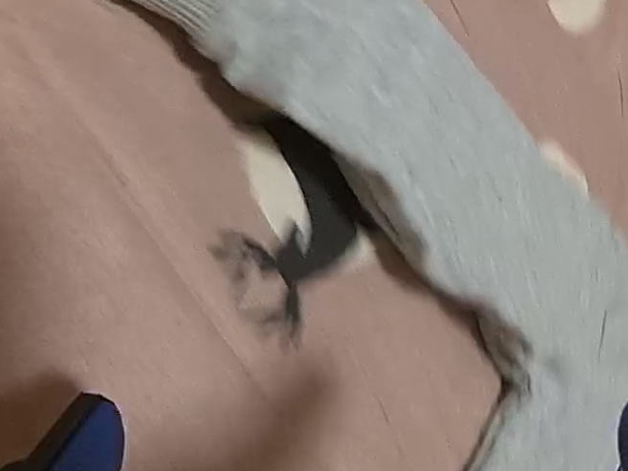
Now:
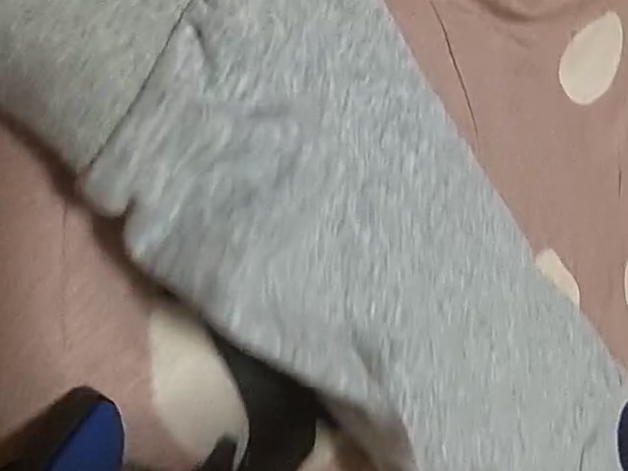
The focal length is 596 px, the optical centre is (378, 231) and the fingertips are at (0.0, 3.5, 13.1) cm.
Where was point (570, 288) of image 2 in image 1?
[577, 174]
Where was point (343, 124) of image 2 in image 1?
[360, 24]
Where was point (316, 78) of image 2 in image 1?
out of view
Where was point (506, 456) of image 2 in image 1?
[523, 285]
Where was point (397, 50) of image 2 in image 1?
out of view
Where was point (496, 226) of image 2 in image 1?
[497, 113]
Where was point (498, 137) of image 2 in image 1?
[494, 50]
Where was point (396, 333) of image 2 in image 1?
[414, 167]
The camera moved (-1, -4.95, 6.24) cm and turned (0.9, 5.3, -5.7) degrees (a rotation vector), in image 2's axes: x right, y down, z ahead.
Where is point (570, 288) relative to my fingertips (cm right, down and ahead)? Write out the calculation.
In image 1: (577, 174)
Lens distortion: small
Without the rotation = (577, 174) rotated by (-0.9, -5.3, 5.7) degrees = (521, 202)
Shift in y = 202 − 288 = -86 px
Pixels from centre = 202 − 231 = -29 px
Depth = (focal length × move down − pixels from centre × move ahead) / shift = (596 × (-4.95) − (-29) × 6.24) / (-86) = (-2950.2 − (-180.96)) / (-86) = -2769.24 / (-86) = 32.2 cm
Right of the camera ≈ 10.8 cm
Down from the camera ≈ 3.2 cm
Offset = (right, down, depth) − fingertips = (10.8, 3.2, 32.2) − (0.0, 3.5, 13.1) = (10.8, -0.3, 19.1) cm
Would closing now pinch that exact spot? no
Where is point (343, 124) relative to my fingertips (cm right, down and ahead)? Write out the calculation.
In image 1: (360, 24)
Lens distortion: too large to triangulate
Estimated depth ≈ 17.3 cm
Right of the camera = (x − centre x) × depth / focal length = (343 − 378) × 17.3 / 596 = -1.0 cm
Down from the camera = (y − centre y) × depth / focal length = (124 − 231) × 17.3 / 596 = -3.1 cm
Offset = (right, down, depth) − fingertips = (-1.0, -3.1, 17.3) − (0.0, 3.5, 13.1) = (-1.0, -6.6, 4.2) cm
Would closing now pinch that exact spot? no
